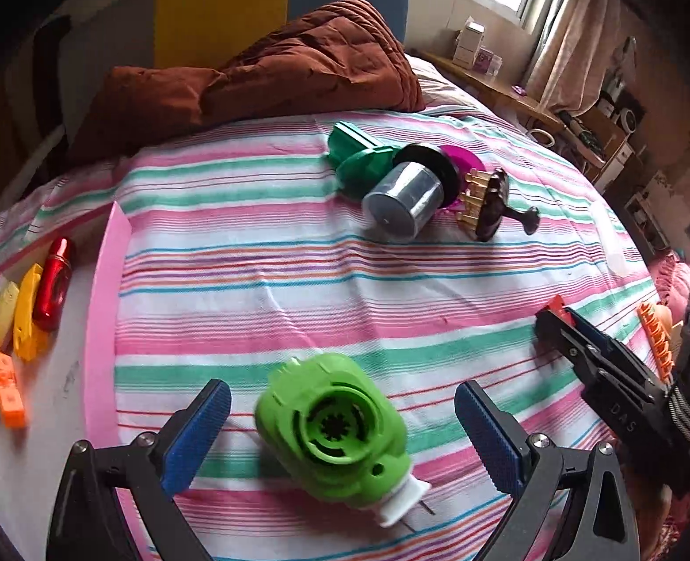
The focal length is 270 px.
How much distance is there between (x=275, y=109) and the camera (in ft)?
0.85

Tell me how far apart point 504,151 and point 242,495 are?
1.554 feet

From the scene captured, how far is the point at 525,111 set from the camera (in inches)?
25.11

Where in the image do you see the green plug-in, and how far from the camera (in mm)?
(333, 435), 85 mm

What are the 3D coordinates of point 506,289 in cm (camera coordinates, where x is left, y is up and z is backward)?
(-12.6, -0.5, -18.4)

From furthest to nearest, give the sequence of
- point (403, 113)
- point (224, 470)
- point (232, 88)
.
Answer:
1. point (403, 113)
2. point (232, 88)
3. point (224, 470)

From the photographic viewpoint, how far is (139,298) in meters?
0.13

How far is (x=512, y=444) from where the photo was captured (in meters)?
0.06

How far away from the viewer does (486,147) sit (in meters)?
0.31

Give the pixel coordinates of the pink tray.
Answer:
(104, 303)

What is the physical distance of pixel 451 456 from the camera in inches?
4.41

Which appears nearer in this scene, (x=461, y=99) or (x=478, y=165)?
(x=478, y=165)

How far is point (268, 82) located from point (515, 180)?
0.32 meters

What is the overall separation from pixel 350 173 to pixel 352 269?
81 millimetres

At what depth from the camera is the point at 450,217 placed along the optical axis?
217 millimetres

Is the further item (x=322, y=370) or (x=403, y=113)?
(x=403, y=113)

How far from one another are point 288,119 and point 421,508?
0.36 meters

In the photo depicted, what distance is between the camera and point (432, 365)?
14.2cm

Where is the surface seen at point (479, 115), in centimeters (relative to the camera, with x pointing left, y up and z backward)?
(-24.6, 30.9, -38.8)
